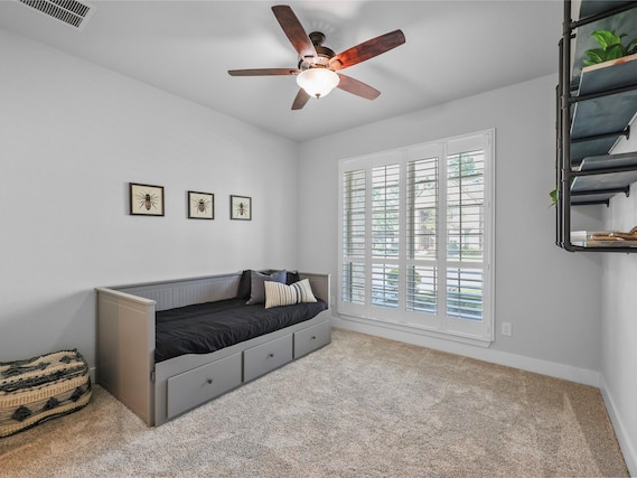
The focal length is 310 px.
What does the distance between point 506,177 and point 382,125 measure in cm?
151

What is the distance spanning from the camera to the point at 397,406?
221 cm

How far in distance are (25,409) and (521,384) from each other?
347 centimetres

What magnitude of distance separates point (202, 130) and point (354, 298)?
2619 millimetres

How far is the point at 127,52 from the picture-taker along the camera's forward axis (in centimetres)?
243

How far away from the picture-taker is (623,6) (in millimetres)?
1096

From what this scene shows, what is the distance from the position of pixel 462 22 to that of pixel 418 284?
236cm

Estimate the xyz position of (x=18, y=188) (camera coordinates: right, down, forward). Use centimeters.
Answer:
(-209, -35, 223)

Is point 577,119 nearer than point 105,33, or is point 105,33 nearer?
point 577,119

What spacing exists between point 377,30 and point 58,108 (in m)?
2.43

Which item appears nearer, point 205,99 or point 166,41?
point 166,41

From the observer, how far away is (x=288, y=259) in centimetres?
443

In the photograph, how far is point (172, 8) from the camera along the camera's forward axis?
197 cm

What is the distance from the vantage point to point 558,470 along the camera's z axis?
1599mm

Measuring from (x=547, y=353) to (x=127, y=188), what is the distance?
396 centimetres

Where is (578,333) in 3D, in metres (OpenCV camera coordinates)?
(2.16, 0.78, 2.58)

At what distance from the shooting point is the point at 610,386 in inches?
82.9

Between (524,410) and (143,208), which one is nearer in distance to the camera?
(524,410)

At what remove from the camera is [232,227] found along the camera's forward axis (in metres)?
3.72

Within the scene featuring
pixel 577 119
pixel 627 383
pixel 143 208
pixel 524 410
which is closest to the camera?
pixel 577 119

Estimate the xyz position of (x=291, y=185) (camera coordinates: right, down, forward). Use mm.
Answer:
(-380, -765, 4492)

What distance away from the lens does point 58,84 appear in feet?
7.93

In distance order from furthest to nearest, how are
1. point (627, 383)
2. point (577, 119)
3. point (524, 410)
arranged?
1. point (524, 410)
2. point (627, 383)
3. point (577, 119)
